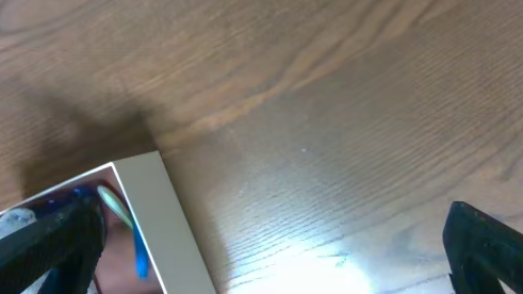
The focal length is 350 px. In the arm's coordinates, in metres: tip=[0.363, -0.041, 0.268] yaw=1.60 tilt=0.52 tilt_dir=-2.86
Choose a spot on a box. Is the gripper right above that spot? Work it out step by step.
Box: pixel (134, 176)
Spot straight below the gripper: (310, 152)
Offset right in the image ≈ -0.166 m
Offset up in the image ≈ -0.021 m
Image right, in the arm's axes = (cos(yaw), sin(yaw)) = (cos(1.60), sin(1.60)) = (-0.029, 1.000)
Image up, in the arm's axes = (-sin(yaw), cos(yaw)) = (-1.000, -0.029)
Move = offset right * image right + offset up * image up = -0.166 * (-0.029, 1.000) + (-0.021) * (-1.000, -0.029) = (0.026, -0.165) m
Goal = tip + move = (0.363, -0.041) + (0.026, -0.165) = (0.389, -0.206) m
Length of the move = sqrt(0.026^2 + (-0.165)^2) = 0.167 m
Lined up (within 0.02 m)? 0.167 >= 0.02, so no
